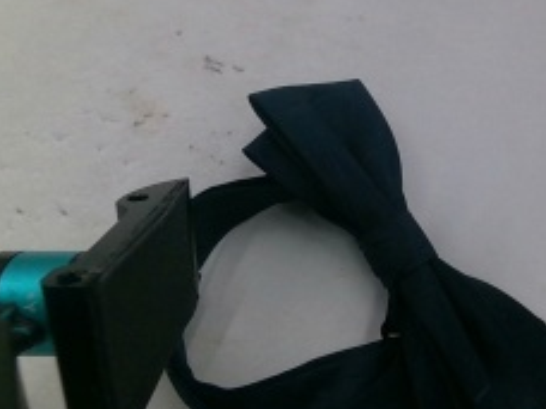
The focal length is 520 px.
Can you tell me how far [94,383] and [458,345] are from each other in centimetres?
9.4

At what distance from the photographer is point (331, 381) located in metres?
0.145

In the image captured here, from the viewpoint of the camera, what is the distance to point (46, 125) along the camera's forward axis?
0.624 ft

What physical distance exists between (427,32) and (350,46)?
3.2cm

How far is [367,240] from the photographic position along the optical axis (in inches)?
5.80

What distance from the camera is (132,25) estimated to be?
0.676 feet

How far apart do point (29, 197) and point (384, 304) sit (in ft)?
0.393

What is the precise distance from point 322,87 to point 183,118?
5.3 cm

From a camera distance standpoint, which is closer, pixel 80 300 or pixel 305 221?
pixel 80 300

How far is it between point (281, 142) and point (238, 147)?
3.4 cm

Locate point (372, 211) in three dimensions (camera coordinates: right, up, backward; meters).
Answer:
(0.028, -0.002, -0.146)

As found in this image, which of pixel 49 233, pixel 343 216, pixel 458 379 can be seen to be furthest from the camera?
pixel 49 233

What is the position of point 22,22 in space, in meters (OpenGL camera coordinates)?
(-0.096, 0.071, -0.210)

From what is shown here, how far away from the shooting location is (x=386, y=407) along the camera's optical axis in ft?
0.449

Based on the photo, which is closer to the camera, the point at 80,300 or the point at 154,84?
the point at 80,300

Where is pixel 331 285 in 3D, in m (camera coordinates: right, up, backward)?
(0.019, -0.025, -0.161)

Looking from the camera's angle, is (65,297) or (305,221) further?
(305,221)

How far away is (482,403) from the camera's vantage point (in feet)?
0.414

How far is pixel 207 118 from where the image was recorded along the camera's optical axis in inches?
7.38

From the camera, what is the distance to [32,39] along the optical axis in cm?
20.6

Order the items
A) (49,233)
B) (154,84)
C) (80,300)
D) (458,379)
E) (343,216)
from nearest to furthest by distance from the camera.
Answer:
(80,300)
(458,379)
(343,216)
(49,233)
(154,84)

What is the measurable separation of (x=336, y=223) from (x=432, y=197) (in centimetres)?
3.8

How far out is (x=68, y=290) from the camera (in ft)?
0.227
